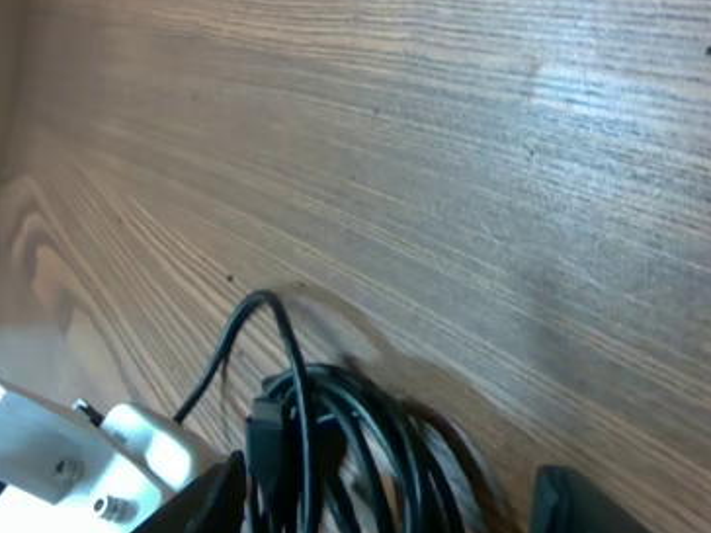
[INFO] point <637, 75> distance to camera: 17.6 centimeters
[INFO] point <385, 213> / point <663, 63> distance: 11.8 centimeters
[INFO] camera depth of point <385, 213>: 25.6 centimeters
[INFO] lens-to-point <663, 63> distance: 17.1 centimeters
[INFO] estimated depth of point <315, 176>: 29.4 centimeters
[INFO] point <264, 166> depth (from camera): 32.7 centimeters
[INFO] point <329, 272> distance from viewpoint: 28.2 centimeters
